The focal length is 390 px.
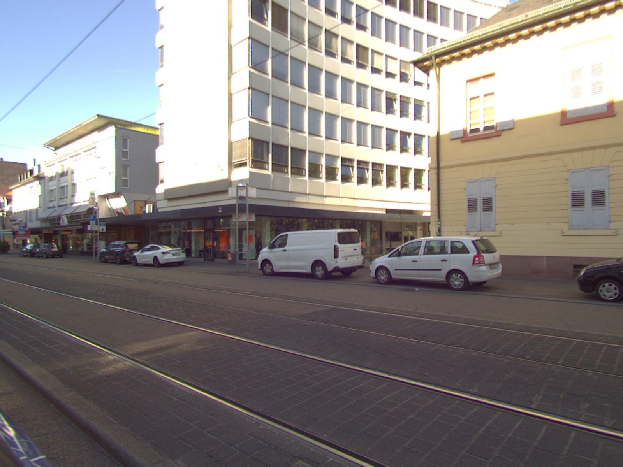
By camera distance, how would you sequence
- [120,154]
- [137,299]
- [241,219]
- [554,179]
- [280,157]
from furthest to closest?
[120,154] > [280,157] > [241,219] > [554,179] > [137,299]

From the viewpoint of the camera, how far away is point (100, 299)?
9587 mm

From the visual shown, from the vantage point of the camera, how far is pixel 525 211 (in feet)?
46.7

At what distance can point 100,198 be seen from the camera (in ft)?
136

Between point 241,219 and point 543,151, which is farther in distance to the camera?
point 241,219

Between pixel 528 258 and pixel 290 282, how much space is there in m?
8.89

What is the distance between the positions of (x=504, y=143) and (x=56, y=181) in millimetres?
53776

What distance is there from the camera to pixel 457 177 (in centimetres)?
1592

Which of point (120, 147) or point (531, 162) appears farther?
point (120, 147)

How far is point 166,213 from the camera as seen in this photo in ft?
92.4

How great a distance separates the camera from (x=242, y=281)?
51.3 feet

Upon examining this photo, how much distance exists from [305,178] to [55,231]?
3418cm

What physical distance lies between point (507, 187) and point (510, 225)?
1.40 meters

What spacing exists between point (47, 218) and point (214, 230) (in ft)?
112

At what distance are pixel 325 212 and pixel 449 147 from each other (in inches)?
514

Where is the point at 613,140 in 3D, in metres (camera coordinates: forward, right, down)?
(12.49, 9.76, -2.93)

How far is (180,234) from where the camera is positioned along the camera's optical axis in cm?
3760

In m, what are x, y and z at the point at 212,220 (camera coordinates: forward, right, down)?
(27.77, -7.07, -0.92)

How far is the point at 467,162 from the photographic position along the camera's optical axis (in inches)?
613

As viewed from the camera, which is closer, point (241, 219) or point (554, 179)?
point (554, 179)

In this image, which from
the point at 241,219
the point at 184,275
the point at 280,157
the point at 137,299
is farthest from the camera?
the point at 280,157

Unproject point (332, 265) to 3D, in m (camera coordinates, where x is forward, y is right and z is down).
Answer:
(14.91, 0.82, 1.18)

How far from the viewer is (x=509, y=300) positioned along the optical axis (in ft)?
33.0
